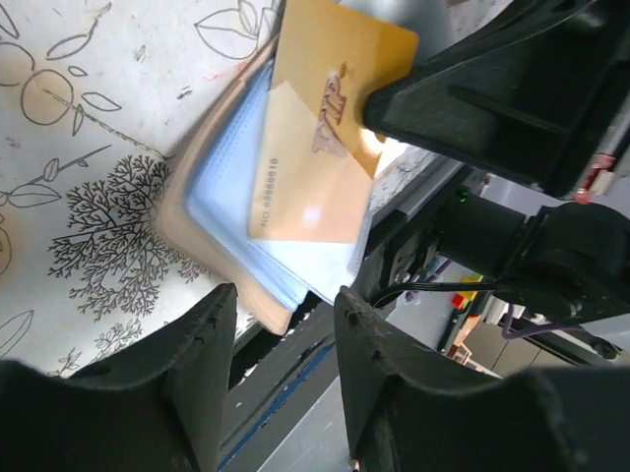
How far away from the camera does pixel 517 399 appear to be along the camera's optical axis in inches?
1.41

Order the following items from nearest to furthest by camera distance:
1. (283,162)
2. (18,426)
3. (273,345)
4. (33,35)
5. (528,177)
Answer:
(18,426)
(33,35)
(283,162)
(528,177)
(273,345)

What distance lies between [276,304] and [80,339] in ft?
0.282

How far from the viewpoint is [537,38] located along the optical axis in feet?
0.530

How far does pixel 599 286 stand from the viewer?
300 millimetres

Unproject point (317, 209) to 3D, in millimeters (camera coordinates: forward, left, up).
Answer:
(171, -1, 10)

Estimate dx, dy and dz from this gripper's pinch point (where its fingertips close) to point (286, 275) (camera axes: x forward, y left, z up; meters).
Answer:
(0.034, 0.001, 0.003)

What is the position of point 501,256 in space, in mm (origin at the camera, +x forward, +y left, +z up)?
(352, -150, -17)

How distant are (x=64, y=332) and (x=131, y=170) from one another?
5.4 centimetres

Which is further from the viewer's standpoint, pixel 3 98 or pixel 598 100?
pixel 598 100

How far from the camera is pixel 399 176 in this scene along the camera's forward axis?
29.0 cm

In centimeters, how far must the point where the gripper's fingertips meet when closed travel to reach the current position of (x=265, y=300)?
4.2

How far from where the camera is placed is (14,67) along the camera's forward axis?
0.280 feet

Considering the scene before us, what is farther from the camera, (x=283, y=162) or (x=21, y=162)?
(x=283, y=162)

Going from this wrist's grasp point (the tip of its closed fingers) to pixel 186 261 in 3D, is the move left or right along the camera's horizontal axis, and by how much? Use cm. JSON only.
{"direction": "left", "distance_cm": 3.6}

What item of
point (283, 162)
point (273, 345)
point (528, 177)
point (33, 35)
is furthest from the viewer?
point (273, 345)

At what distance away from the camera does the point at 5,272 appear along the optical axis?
3.99 inches

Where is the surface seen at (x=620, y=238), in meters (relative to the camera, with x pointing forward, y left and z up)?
(0.317, -0.220, -0.002)

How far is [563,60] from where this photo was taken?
0.549 feet

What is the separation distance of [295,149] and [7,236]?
95 mm

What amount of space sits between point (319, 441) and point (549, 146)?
0.354m

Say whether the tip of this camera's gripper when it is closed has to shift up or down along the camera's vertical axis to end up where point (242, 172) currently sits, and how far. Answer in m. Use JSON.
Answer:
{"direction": "up", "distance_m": 0.042}

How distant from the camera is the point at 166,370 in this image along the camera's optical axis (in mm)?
71

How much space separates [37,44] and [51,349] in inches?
3.39

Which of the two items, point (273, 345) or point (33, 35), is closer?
point (33, 35)

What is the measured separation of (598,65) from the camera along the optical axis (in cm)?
16.1
